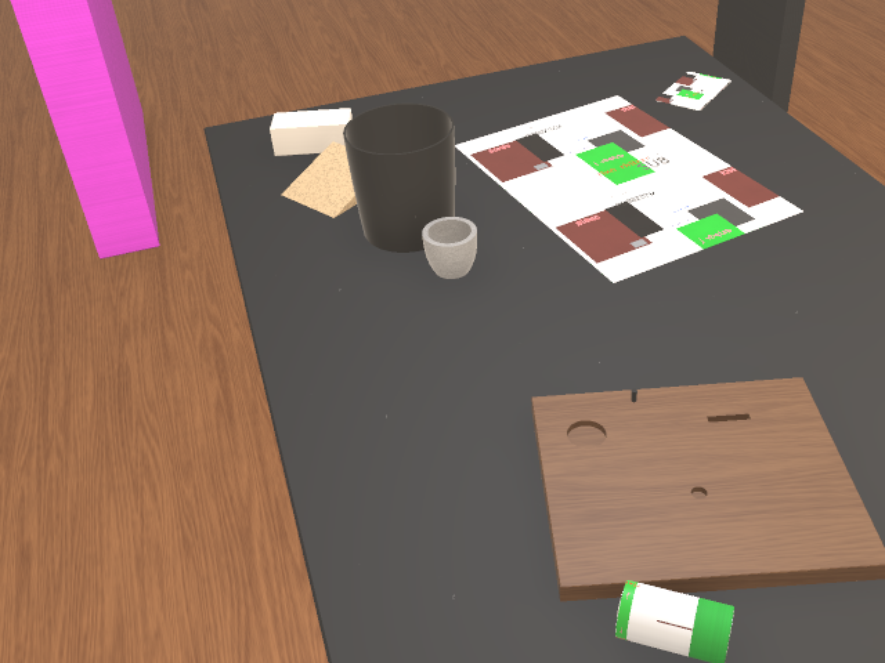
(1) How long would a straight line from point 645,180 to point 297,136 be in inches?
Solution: Approximately 14.4 inches
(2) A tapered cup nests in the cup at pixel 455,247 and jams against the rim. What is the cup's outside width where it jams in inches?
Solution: Approximately 1.5 inches
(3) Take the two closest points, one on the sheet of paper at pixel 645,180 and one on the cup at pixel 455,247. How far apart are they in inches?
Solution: Approximately 3.4 inches
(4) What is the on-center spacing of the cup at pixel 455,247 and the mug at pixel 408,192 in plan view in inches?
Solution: Approximately 3.3 inches
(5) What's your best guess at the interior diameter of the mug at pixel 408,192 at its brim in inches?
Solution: Approximately 3.7 inches
